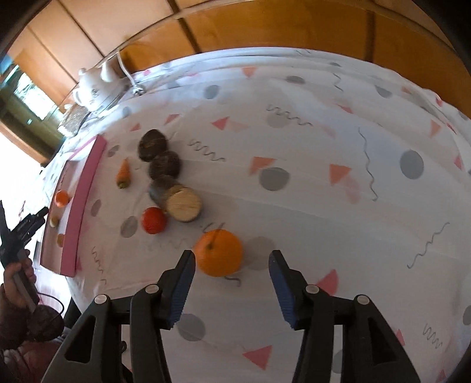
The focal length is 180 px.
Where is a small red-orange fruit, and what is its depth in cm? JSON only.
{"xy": [153, 220], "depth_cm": 17.9}
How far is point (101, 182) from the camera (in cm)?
26.5
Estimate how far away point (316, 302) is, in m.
0.065
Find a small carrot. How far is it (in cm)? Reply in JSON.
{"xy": [124, 174], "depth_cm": 23.2}
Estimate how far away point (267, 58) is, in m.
0.250
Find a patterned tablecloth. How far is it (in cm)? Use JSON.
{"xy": [309, 206], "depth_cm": 16.0}
